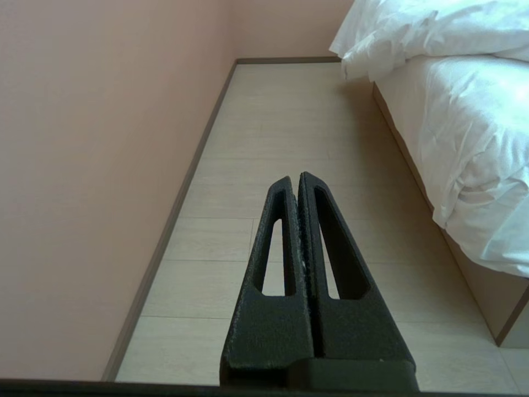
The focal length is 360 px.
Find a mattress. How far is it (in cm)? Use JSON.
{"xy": [505, 122], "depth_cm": 53.9}
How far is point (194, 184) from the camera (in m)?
1.394
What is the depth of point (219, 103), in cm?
197.7
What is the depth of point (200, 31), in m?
1.595
